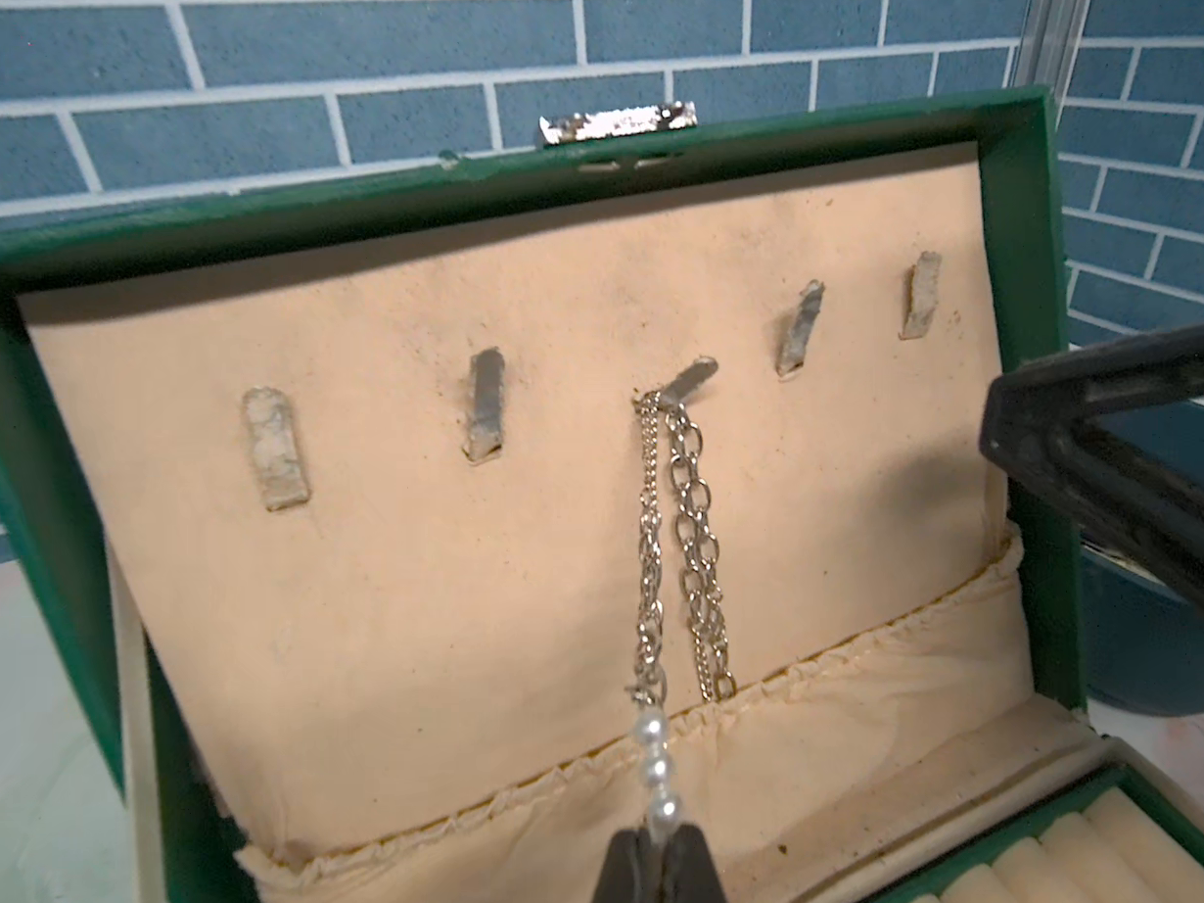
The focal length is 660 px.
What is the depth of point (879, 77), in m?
0.54
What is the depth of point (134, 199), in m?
0.36
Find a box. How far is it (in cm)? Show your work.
Position in the image: (394, 652)
Edges: (467, 161), (585, 894)
Size in the image = √((585 − 467)² + (894 − 161)²) = 742 px
True size ≈ 13.9 cm
Distance = focal length × true size / size in the image = 660 × 13.9 / 742 = 12.4 cm
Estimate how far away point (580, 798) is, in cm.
13.8
